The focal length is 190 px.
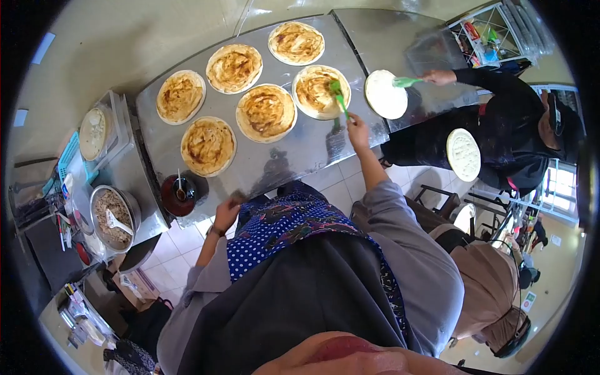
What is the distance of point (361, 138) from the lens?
50.6 cm

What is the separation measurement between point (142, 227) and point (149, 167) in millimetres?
233

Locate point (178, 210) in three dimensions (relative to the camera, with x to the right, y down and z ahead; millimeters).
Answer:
(-427, 89, 578)

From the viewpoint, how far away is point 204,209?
659mm

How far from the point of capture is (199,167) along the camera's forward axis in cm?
58.3

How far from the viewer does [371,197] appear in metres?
0.444

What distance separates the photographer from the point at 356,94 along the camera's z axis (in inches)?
25.52

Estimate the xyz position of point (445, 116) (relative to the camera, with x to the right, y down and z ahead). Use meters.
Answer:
(0.727, -0.343, 0.704)

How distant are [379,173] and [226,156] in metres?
0.473

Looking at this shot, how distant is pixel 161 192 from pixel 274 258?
58.8cm

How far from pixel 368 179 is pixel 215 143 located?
0.485 metres

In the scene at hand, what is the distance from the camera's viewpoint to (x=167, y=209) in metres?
0.568

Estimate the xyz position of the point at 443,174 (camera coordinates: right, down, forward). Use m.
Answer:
(1.504, -0.114, 1.596)

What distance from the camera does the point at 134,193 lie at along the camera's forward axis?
511 millimetres

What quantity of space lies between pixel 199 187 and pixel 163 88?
412 mm

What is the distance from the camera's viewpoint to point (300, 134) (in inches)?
67.60

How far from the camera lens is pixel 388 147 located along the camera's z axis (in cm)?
145.1

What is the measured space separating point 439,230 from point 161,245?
2.033 m
